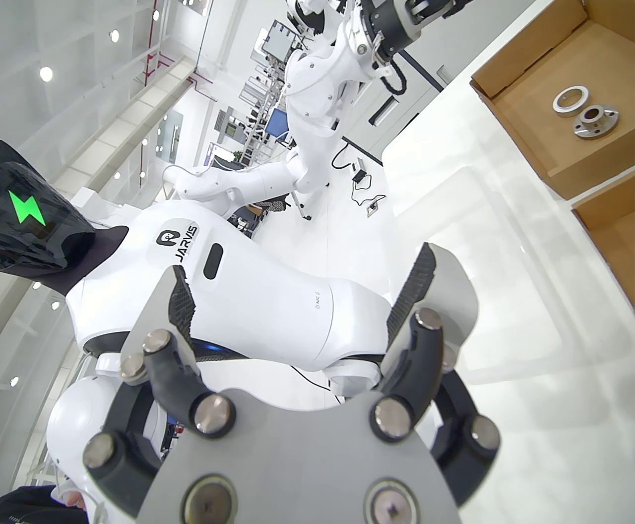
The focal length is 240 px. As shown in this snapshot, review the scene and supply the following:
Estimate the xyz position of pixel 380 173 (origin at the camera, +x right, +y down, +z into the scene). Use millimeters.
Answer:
(671, -726, 2087)

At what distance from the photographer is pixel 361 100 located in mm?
847

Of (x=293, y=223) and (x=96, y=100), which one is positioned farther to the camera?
(x=96, y=100)

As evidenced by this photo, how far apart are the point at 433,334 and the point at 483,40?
108.5 centimetres

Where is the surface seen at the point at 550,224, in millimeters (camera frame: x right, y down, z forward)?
(357, -44, 314)

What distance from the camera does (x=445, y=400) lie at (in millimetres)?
71

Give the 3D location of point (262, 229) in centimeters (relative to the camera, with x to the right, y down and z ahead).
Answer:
(-91.3, -54.7, 506.8)

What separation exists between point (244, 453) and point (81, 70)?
20.131 ft

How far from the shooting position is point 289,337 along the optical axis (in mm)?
459

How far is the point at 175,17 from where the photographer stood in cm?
458.8

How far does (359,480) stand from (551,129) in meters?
0.553

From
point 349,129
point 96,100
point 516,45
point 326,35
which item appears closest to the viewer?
point 516,45

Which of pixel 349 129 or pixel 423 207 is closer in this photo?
pixel 423 207

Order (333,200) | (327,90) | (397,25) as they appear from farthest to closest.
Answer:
1. (333,200)
2. (327,90)
3. (397,25)

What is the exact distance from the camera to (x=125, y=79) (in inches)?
181.31

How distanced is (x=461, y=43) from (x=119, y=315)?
1.154 metres

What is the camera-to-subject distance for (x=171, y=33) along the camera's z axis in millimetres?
4858

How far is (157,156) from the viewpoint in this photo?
5.401 meters

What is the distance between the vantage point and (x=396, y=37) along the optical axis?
10.18 inches

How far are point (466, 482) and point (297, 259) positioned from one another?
3.037 m

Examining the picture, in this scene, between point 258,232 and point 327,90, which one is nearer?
point 327,90

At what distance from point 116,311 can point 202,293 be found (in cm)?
11.7

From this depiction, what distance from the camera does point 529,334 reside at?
0.971ft
